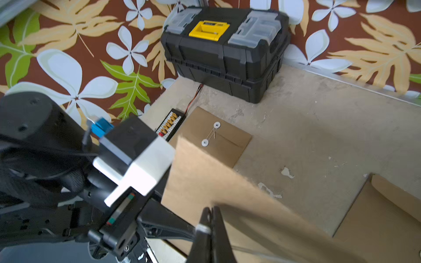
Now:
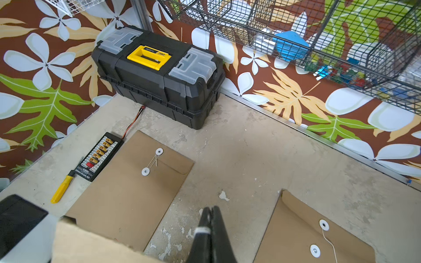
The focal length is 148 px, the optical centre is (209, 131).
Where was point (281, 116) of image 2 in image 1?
[370, 83]
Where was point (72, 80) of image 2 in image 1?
[146, 65]
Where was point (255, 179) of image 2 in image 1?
[328, 158]
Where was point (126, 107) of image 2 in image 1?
[187, 86]
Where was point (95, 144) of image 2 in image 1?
[164, 118]
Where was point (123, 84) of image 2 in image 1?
[185, 63]
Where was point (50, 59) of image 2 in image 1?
[132, 48]
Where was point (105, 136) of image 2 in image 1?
[171, 111]
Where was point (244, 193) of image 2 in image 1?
[314, 172]
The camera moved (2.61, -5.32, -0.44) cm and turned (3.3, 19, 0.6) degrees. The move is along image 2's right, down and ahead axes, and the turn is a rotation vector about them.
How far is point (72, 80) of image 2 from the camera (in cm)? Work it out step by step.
In image 1: (146, 65)
Lens distortion: small, but non-square pixels can throw off triangulation
Depth: about 50.7 cm
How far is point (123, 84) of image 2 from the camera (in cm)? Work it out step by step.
In image 1: (185, 63)
Lens distortion: small, but non-square pixels can throw off triangulation
Depth: about 49.1 cm
